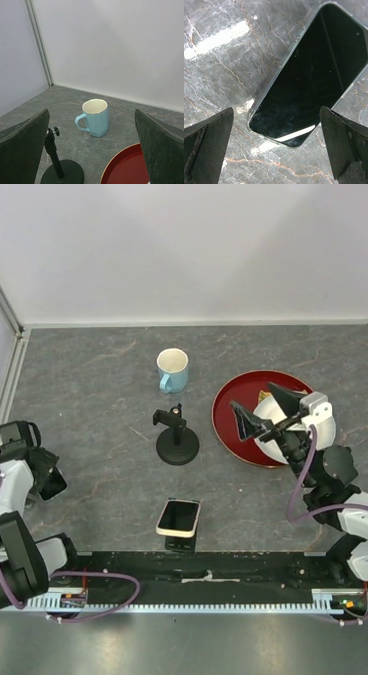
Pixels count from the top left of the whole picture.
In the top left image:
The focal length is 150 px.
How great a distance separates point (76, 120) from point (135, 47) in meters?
0.372

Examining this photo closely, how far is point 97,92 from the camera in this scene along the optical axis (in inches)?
31.71

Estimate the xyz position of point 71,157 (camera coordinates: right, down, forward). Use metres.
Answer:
(-0.062, 0.199, 0.451)

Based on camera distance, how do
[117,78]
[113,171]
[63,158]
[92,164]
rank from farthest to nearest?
[117,78], [63,158], [92,164], [113,171]

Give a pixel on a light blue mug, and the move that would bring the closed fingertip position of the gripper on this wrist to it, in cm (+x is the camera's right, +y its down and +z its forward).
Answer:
(95,117), offset (1.0, 5.5, 30.4)

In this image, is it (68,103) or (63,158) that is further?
(68,103)

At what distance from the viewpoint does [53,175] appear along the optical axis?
0.387 m

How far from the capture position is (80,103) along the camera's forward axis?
714mm

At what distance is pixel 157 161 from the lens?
96 millimetres

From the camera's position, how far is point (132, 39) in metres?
0.589

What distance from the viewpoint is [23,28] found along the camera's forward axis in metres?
0.795

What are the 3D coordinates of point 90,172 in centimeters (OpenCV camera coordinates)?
(-0.5, 21.7, 40.3)

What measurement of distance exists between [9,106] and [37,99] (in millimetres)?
158

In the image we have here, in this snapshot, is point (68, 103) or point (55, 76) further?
point (55, 76)

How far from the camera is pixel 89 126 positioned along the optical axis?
0.484 meters

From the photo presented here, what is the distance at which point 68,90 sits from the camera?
0.855 metres

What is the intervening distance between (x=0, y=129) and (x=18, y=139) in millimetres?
637

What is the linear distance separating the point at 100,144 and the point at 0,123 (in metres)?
0.460

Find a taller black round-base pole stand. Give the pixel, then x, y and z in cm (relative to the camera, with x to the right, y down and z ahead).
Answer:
[61, 173], at (-7.6, 20.0, 36.9)
